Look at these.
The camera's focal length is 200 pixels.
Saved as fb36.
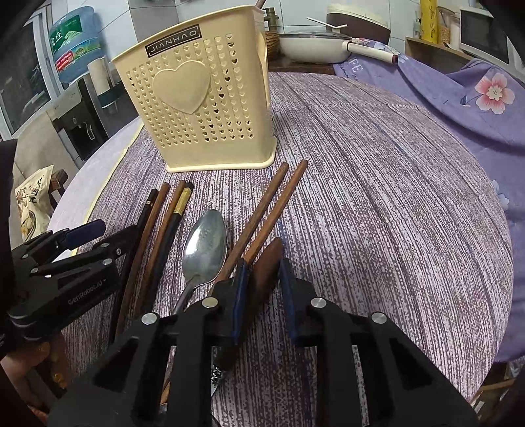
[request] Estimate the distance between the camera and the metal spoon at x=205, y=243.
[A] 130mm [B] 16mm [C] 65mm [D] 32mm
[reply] [A]
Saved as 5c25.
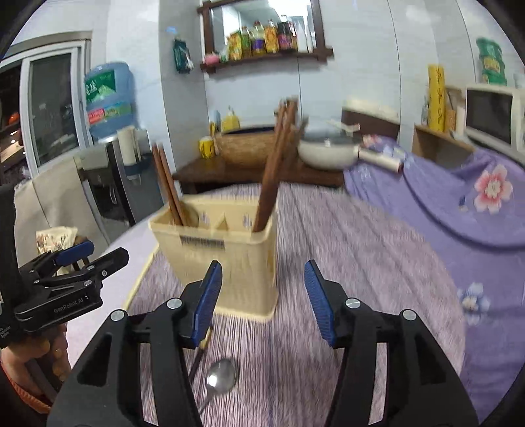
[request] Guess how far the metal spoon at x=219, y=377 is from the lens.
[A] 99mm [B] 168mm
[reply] [B]
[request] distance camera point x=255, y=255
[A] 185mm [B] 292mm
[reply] [A]
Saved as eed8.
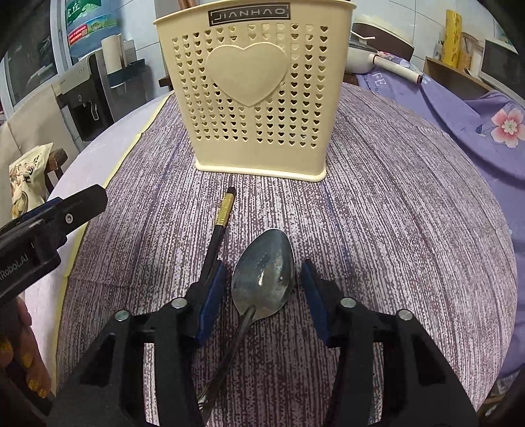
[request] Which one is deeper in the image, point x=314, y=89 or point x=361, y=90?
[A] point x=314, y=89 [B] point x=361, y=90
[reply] [B]
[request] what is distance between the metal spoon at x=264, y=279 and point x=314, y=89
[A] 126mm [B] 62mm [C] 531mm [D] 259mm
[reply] [A]
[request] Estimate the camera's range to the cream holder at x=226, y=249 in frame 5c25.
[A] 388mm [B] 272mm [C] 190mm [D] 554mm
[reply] [C]
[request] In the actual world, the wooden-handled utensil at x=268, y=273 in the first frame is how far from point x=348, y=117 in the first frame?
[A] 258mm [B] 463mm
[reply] [A]
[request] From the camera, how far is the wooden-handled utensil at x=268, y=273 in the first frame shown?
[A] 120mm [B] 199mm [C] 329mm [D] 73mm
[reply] [A]
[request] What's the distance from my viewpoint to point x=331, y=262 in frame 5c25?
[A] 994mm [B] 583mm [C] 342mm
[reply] [C]
